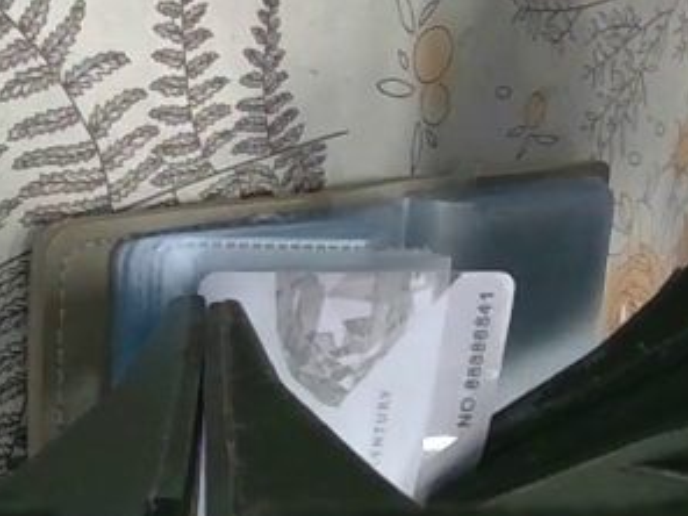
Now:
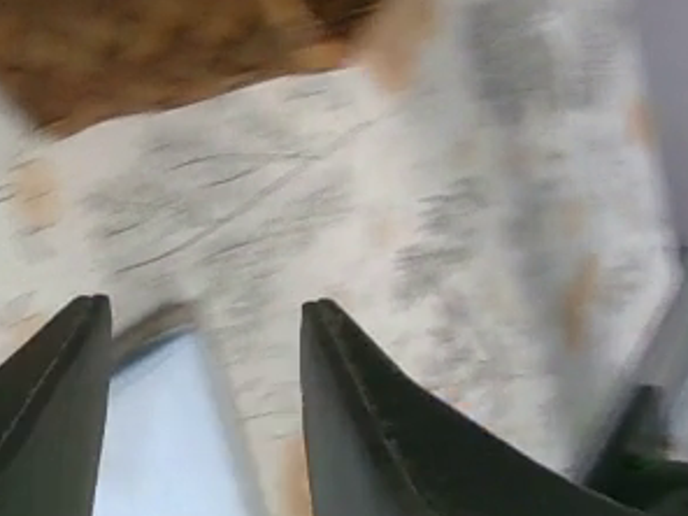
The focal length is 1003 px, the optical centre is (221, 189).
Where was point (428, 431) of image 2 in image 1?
on the gripper
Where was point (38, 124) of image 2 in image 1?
out of view
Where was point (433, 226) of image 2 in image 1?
out of view
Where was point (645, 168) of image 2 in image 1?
out of view
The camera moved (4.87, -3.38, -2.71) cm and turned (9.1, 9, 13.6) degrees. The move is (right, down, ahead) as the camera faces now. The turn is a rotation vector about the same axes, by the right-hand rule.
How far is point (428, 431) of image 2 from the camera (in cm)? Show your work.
In image 1: it moves with the camera, so can't triangulate
Depth ≈ 9.3 cm
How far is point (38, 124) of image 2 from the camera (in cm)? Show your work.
In image 1: out of view, so can't triangulate
Depth ≈ 22.9 cm
